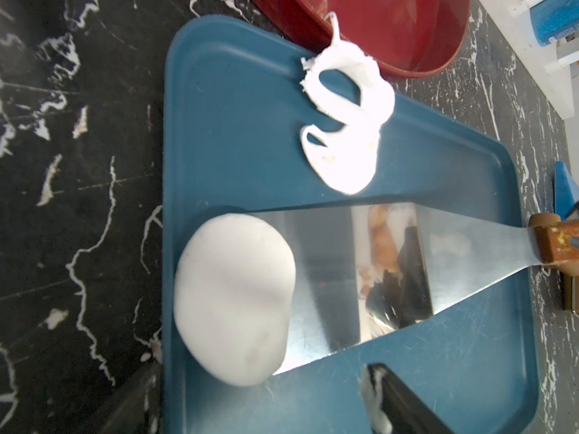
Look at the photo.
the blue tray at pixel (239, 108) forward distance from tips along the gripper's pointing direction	8.3 centimetres.
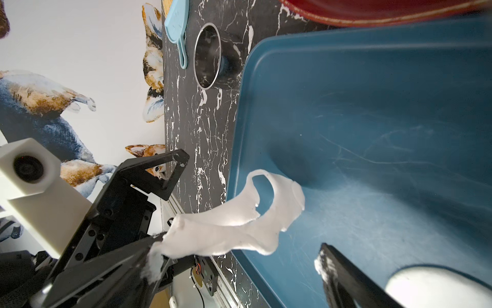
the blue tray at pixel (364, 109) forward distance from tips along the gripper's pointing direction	6.2 centimetres.
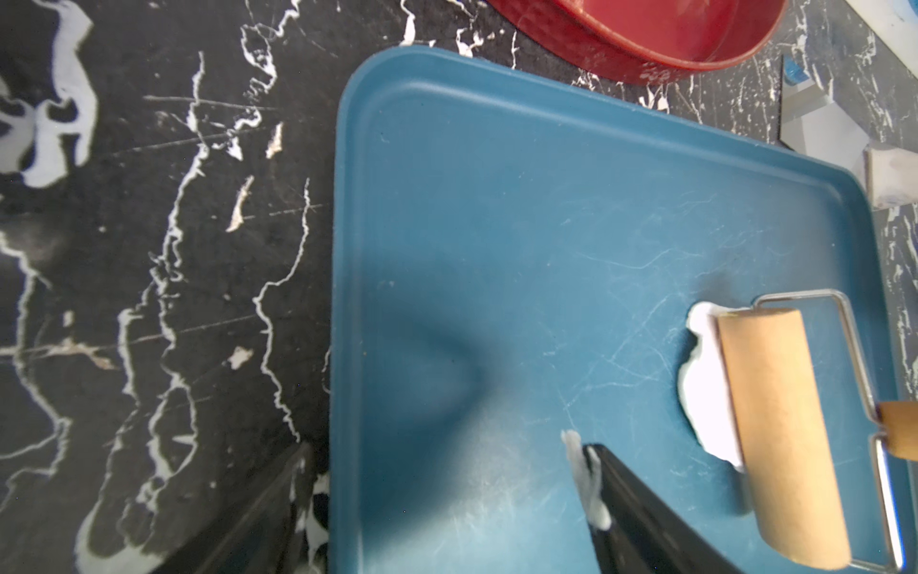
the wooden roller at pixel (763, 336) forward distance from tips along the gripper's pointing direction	5.6 centimetres.
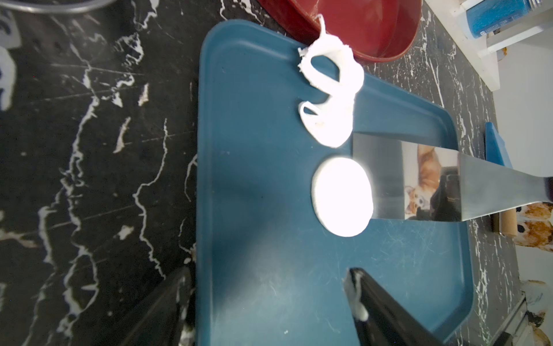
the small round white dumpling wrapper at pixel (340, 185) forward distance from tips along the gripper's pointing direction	7.9 centimetres.
